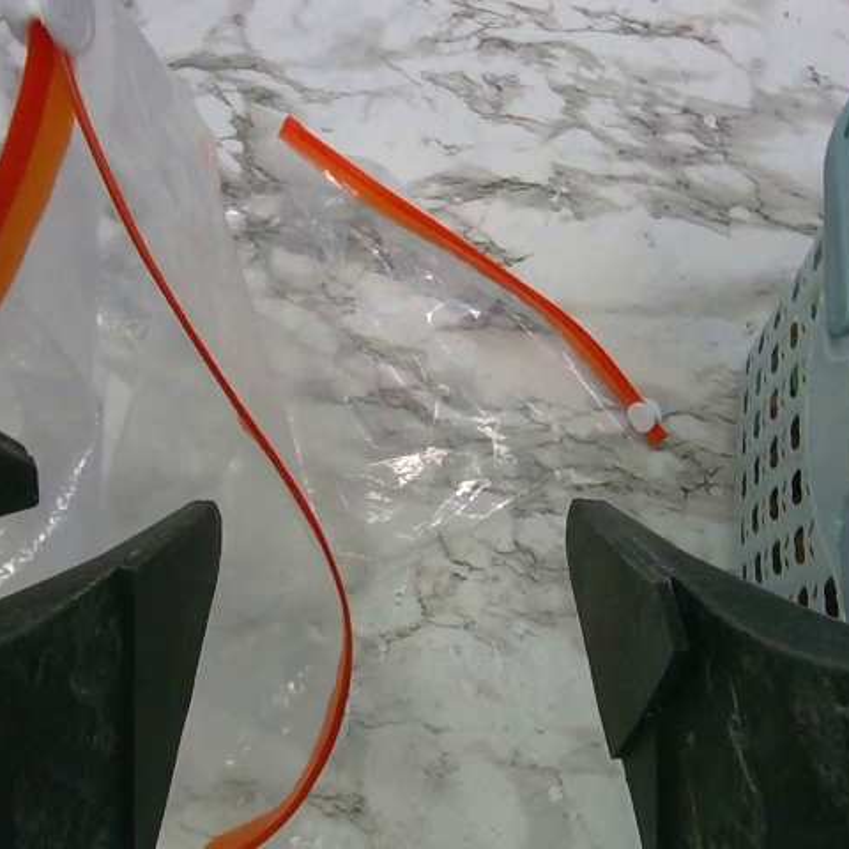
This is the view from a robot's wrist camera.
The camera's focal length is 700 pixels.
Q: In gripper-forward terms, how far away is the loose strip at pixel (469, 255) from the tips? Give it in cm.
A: 26 cm.
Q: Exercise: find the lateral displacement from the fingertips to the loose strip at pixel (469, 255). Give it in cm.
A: 4 cm to the right.
